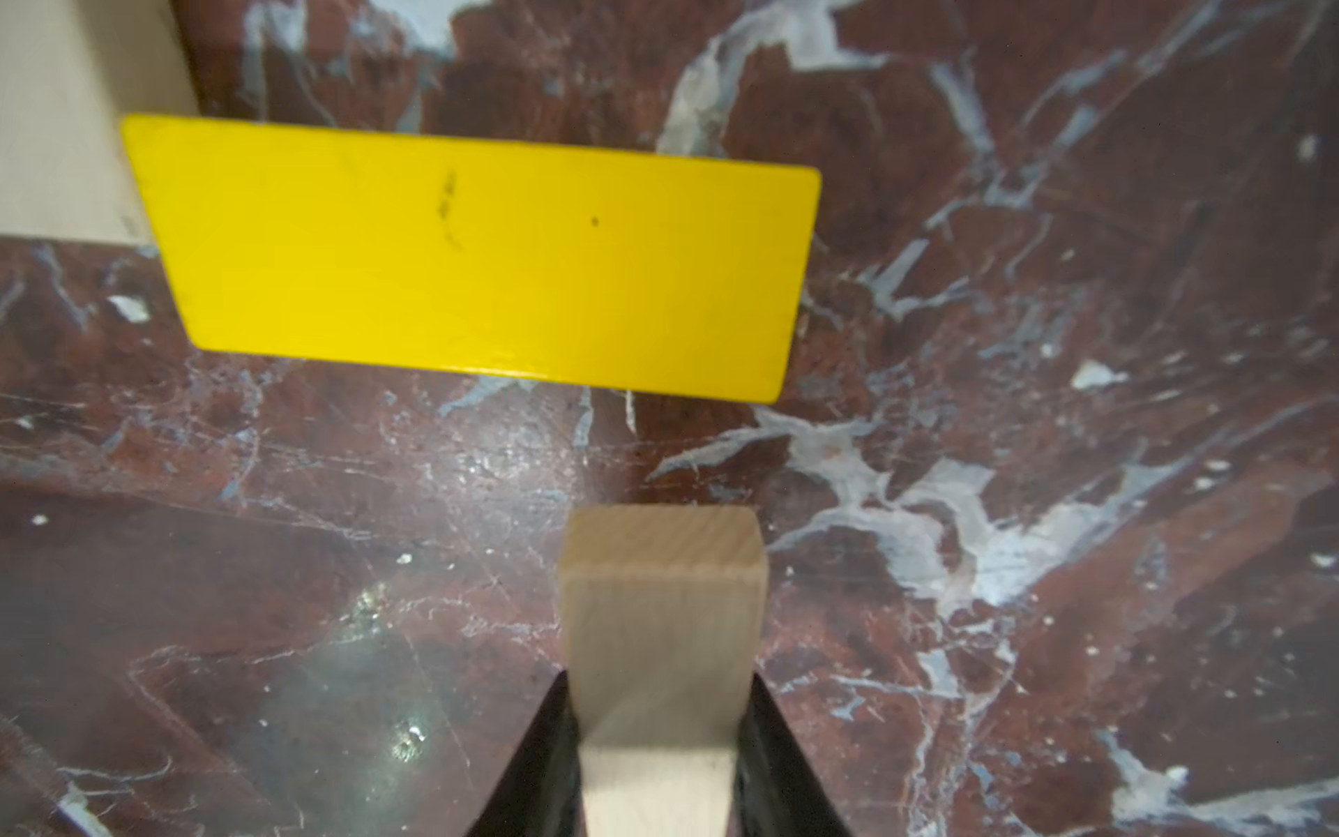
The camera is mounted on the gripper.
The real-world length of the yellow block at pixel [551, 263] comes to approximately 8.9 cm.
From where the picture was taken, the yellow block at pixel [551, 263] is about 6.3 cm away.
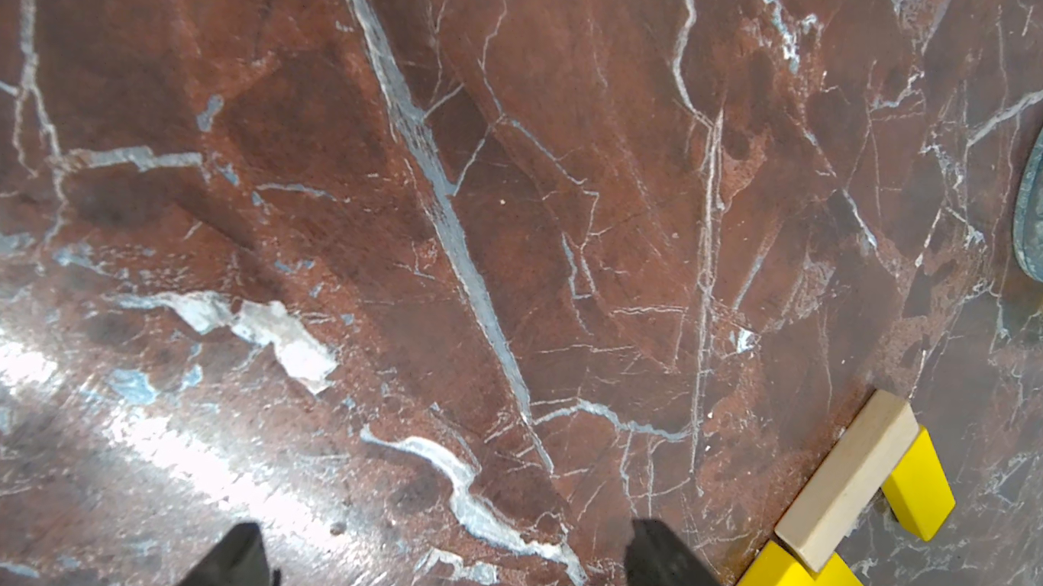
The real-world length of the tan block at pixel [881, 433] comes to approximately 9.1 cm.
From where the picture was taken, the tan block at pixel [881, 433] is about 25.5 cm away.
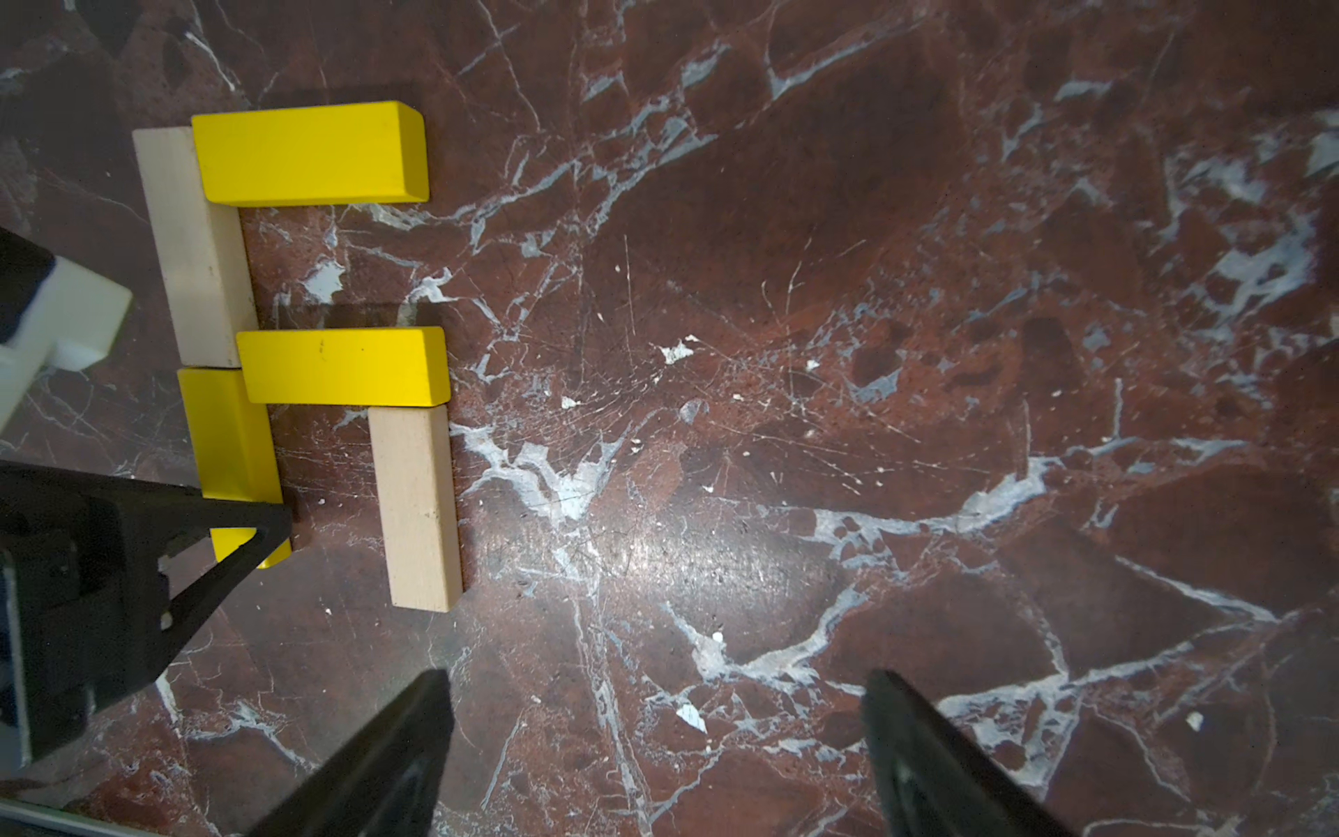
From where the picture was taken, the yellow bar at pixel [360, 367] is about 19.6 cm away.
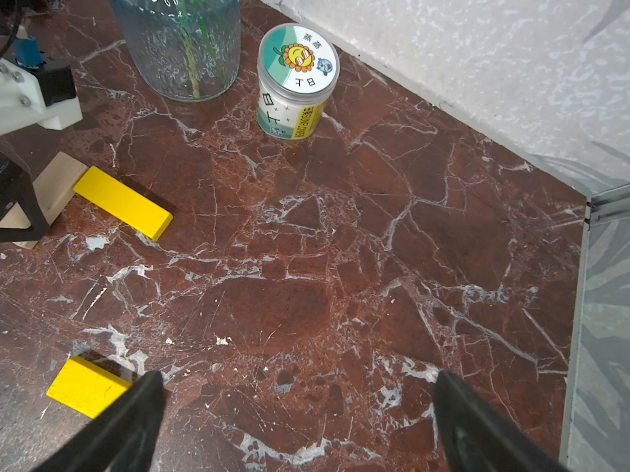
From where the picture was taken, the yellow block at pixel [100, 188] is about 28.6 cm away.
